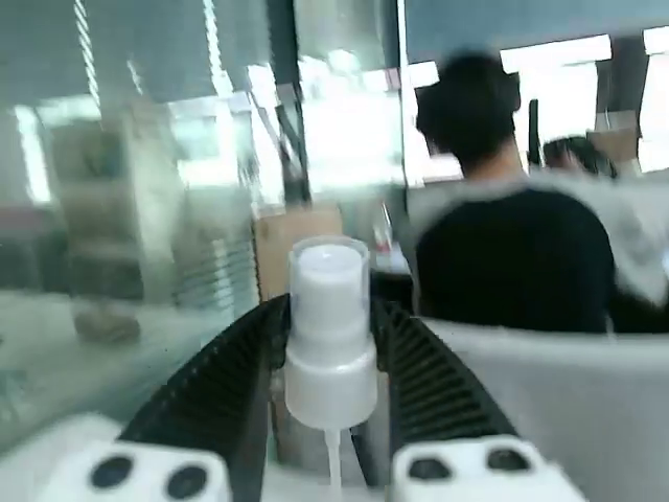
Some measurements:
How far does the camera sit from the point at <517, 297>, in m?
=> 0.717 m
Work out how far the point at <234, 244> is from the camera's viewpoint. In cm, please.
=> 103.6 cm
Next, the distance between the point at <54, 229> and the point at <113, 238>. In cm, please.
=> 9.5 cm
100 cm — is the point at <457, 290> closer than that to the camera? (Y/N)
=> Y
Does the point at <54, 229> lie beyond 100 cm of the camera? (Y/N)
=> N
